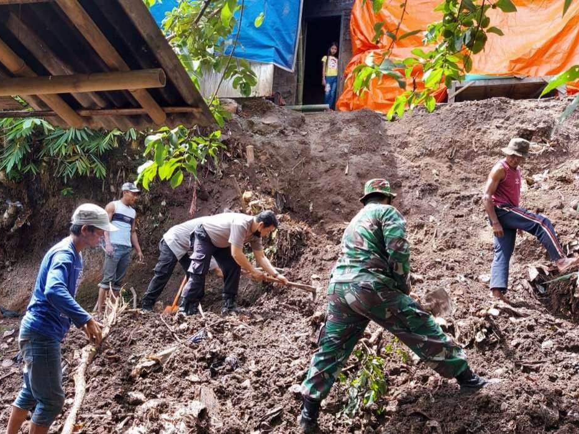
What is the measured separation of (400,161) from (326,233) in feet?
6.42

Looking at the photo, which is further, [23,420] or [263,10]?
[263,10]

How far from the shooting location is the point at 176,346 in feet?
18.0

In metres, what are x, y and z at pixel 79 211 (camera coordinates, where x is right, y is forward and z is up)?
(-1.57, 4.13, 0.04)

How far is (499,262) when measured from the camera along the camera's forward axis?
5.62 meters

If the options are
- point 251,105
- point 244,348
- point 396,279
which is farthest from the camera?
point 251,105

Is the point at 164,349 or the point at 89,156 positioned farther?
the point at 89,156

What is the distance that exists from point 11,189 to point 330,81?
648 cm

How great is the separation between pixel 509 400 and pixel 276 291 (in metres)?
3.34

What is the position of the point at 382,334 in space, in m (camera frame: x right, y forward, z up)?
(0.88, 5.25, -1.12)

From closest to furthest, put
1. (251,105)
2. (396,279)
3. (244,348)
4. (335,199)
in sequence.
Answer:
1. (396,279)
2. (244,348)
3. (335,199)
4. (251,105)

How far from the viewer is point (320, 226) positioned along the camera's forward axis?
8.19 meters

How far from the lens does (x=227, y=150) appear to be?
9200 millimetres

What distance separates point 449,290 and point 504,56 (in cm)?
525

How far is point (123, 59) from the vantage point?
10.2 ft

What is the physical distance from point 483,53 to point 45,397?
8.45 m

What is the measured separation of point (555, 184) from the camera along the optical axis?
7684mm

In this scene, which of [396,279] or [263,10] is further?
[263,10]

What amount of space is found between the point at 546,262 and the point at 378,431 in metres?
3.26

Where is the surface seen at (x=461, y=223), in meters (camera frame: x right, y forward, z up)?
(2.34, 7.52, -0.09)

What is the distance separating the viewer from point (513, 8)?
3.10 meters

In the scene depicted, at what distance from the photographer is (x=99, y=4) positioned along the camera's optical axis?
9.03 feet

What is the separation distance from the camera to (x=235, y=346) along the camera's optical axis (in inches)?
217
